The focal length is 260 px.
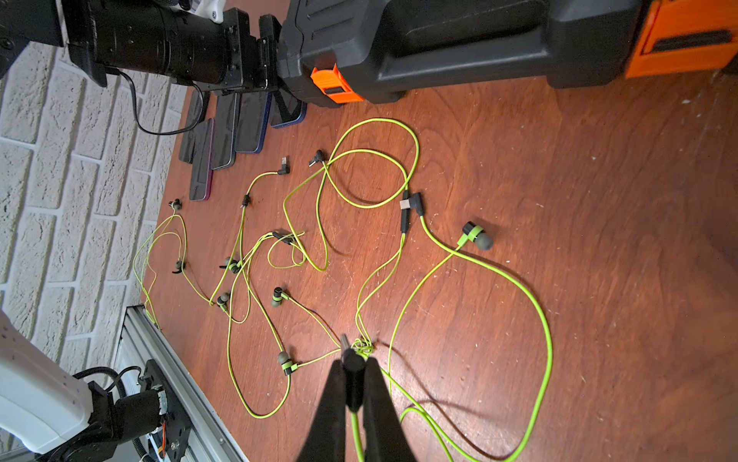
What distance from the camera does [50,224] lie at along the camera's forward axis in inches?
20.20

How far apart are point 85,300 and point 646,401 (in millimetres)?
865

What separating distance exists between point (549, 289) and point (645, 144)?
0.314 ft

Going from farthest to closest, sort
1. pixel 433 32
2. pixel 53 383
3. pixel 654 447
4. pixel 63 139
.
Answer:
pixel 63 139
pixel 53 383
pixel 433 32
pixel 654 447

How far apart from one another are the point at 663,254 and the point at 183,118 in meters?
0.75

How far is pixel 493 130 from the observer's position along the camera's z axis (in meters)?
0.20

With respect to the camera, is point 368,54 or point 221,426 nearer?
point 368,54

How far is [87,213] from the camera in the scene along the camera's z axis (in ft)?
1.80

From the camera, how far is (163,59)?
236 millimetres

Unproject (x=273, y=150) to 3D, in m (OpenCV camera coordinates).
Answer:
(-0.118, -0.100, 0.369)

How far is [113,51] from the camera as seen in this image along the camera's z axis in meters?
0.21

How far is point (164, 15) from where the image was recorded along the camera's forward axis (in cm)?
23.0

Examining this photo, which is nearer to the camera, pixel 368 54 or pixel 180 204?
pixel 368 54

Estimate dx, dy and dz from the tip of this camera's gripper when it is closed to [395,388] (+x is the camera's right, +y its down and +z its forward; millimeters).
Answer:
(33, 80, 128)

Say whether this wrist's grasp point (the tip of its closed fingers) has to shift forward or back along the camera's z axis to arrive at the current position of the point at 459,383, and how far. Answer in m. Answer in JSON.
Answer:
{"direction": "forward", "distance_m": 0.100}

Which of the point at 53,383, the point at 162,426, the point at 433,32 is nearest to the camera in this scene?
the point at 433,32

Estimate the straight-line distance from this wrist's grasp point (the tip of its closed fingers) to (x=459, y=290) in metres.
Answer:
0.14

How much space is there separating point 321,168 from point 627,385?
0.28 m

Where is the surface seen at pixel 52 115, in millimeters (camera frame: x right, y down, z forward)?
(-582, -198, 495)

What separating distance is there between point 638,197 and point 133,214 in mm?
826

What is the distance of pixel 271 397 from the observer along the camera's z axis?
310 millimetres

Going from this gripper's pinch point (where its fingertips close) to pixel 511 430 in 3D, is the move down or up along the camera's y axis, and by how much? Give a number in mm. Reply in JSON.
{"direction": "down", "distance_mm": 77}

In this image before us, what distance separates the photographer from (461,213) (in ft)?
0.69

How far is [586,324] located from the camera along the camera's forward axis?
0.16 metres

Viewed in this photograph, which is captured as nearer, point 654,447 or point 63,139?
point 654,447

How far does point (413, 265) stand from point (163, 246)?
0.57m

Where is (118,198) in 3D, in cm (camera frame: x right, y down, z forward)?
(-53.7, -6.0, 58.5)
